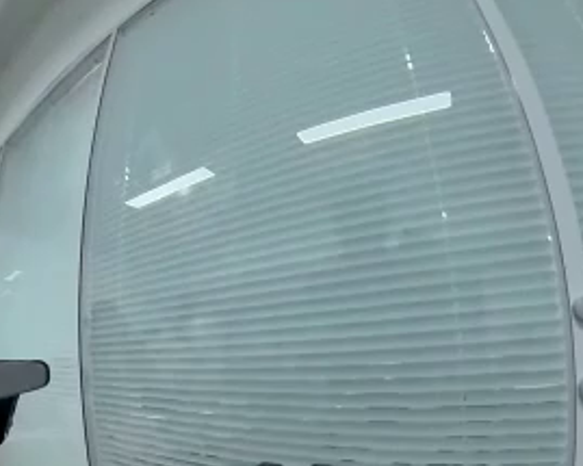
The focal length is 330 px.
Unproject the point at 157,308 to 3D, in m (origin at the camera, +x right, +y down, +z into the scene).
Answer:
(-0.304, 0.163, 0.692)

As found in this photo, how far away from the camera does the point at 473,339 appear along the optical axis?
415 millimetres

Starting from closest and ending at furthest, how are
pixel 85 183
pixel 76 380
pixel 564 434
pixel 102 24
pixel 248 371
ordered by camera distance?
1. pixel 564 434
2. pixel 248 371
3. pixel 76 380
4. pixel 85 183
5. pixel 102 24

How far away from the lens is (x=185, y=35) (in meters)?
0.93

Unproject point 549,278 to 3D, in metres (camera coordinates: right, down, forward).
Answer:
(0.365, 0.050, 0.389)

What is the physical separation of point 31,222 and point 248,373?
116.6 cm

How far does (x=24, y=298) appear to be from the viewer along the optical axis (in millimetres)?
1033

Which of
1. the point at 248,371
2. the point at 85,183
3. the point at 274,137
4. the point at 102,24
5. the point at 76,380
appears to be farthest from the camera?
the point at 102,24

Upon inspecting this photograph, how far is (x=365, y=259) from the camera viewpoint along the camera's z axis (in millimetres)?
519

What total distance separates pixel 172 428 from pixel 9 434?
106.7cm

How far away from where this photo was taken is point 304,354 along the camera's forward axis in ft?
1.70

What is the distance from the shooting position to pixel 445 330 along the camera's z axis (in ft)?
1.43

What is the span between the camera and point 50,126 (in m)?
1.27

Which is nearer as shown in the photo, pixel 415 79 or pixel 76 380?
pixel 415 79

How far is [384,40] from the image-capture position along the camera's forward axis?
61.7 cm

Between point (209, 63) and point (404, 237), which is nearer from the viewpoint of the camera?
point (404, 237)

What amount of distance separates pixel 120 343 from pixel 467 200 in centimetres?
80.5

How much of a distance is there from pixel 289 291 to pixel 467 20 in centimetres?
61.5

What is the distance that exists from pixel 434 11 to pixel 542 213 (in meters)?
0.45

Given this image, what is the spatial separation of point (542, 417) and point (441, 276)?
25.5 cm

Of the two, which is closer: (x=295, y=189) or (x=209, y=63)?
(x=295, y=189)

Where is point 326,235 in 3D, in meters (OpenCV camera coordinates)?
(0.059, 0.003, 0.561)

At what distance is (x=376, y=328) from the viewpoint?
0.48m
